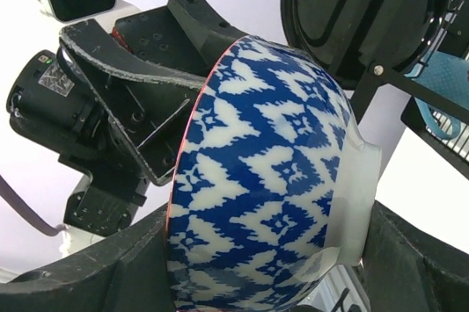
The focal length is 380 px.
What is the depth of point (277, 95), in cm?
11.7
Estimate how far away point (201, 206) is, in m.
0.107
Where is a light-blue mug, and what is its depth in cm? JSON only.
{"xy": [451, 76], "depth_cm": 49.2}
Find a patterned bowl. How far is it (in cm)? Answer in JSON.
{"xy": [278, 164], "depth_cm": 11.1}
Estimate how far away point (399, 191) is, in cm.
68.4
